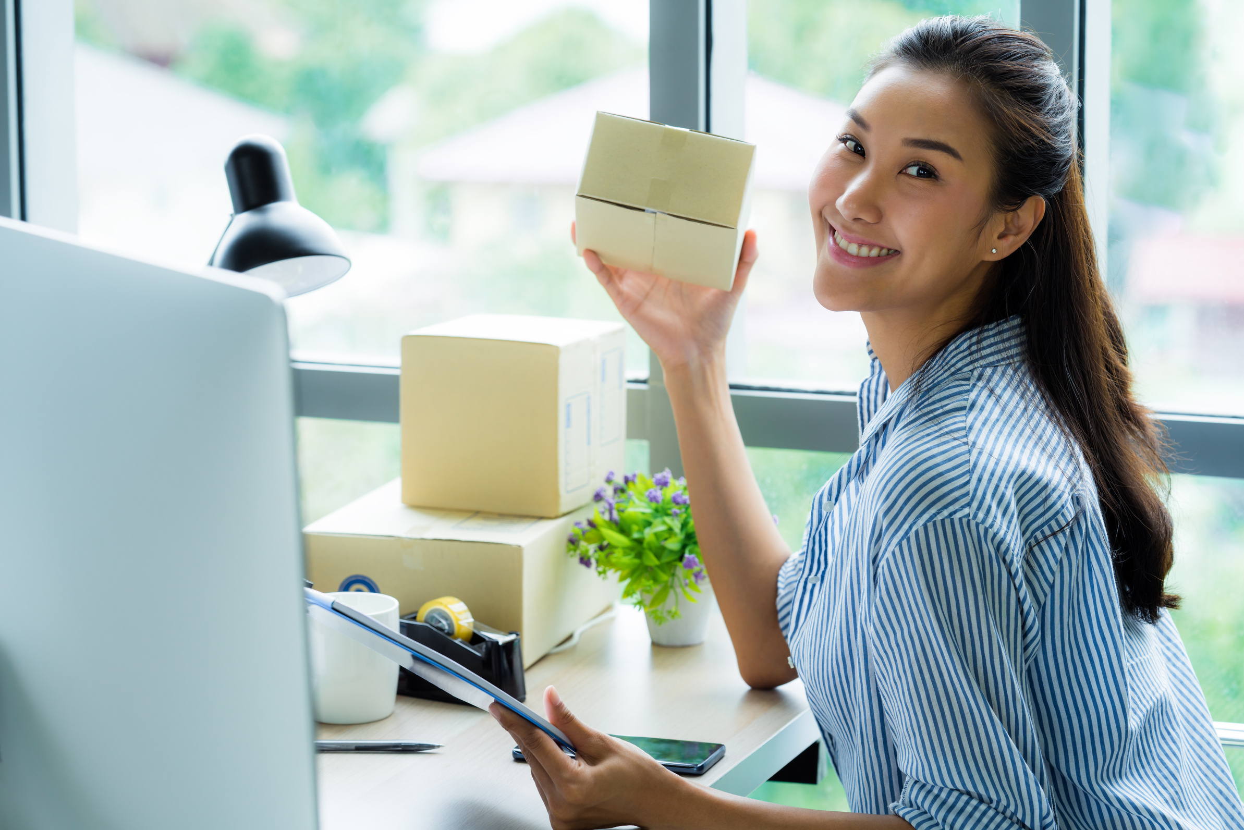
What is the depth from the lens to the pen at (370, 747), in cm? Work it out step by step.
Edges: (315, 746), (440, 746)
Actual size parallel to the image plane ≈ 10.1 cm
Size in the image = 440 - 315 = 125 px
Focal length ≈ 2640 px
Distance = focal length · actual size / size in the image = 2640 · 10.1 / 125 = 213.3 cm
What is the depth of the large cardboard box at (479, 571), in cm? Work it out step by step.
Edges: (305, 553), (618, 589)
Actual size parallel to the image plane ≈ 27.8 cm
Size in the image = √((618 - 305)² + (589 - 553)²) = 315 px
Distance = focal length · actual size / size in the image = 2640 · 27.8 / 315 = 233.0 cm
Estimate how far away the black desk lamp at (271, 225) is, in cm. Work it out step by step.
Edges: (275, 140), (275, 282)
Actual size parallel to the image plane ≈ 12.1 cm
Size in the image = 282 - 140 = 142 px
Distance = focal length · actual size / size in the image = 2640 · 12.1 / 142 = 225.0 cm
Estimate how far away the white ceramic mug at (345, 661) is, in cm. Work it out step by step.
Edges: (353, 592), (353, 723)
Actual size parallel to the image plane ≈ 10.8 cm
Size in the image = 723 - 592 = 131 px
Distance = focal length · actual size / size in the image = 2640 · 10.8 / 131 = 217.6 cm
